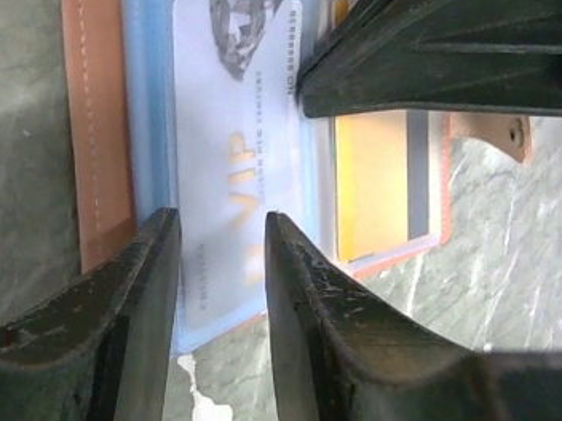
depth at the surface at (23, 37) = 13.2 centimeters
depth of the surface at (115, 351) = 7.6 centimeters
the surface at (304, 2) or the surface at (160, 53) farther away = The surface at (304, 2)
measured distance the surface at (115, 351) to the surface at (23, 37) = 8.7 centimeters
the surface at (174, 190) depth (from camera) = 15.6 centimeters
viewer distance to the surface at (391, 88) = 17.9 centimeters
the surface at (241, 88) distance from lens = 16.7 centimeters
